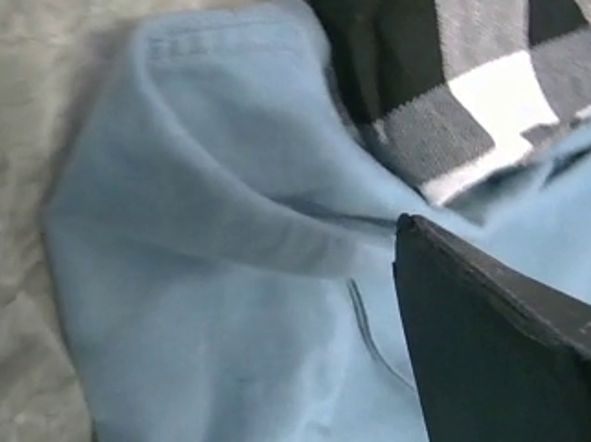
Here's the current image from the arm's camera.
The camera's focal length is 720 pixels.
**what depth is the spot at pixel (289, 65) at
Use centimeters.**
16.5cm

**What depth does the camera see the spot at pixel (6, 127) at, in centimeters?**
14.6cm

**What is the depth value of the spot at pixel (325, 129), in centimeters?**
17.1cm

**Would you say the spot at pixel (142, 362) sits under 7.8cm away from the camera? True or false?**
false

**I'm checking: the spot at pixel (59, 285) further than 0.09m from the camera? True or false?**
true

